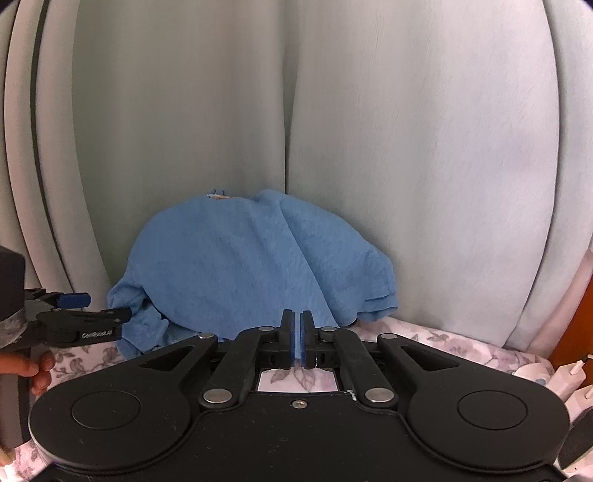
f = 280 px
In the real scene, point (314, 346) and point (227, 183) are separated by forty centimetres, point to point.
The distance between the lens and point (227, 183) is forty-four centimetres.
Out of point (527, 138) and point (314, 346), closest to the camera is point (314, 346).
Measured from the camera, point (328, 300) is twenty-nine centimetres away.
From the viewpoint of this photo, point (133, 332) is twenty-five centimetres away.
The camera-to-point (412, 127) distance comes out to twenty-eight centimetres.
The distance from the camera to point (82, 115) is twenty-seven centimetres.
